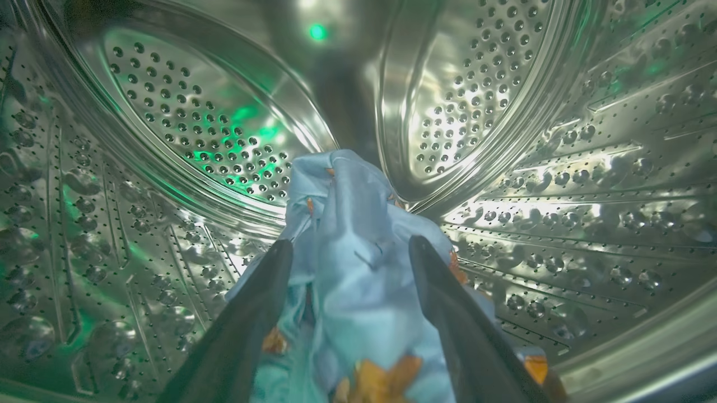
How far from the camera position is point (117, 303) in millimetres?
209

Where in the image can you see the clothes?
[341,191]

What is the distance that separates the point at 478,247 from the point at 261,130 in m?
0.254

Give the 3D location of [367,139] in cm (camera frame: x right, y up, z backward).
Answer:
(1.1, 8.7, -31.2)

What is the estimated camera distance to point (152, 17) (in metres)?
0.226

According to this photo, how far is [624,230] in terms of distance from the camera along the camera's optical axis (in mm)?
197

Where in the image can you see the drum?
(185, 123)

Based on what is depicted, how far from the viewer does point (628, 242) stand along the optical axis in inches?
7.64

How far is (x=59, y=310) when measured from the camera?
0.572 ft

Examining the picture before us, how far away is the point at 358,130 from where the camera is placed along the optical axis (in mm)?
305

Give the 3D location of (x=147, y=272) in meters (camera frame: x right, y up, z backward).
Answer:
(-0.186, -0.050, -0.242)

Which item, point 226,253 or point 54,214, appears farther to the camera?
point 226,253

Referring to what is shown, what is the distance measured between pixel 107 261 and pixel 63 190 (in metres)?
0.067

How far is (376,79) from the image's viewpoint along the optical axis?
281 millimetres

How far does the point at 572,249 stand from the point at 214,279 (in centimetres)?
32.0

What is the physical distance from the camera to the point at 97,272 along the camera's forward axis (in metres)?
0.210

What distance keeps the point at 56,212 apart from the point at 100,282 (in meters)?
0.064
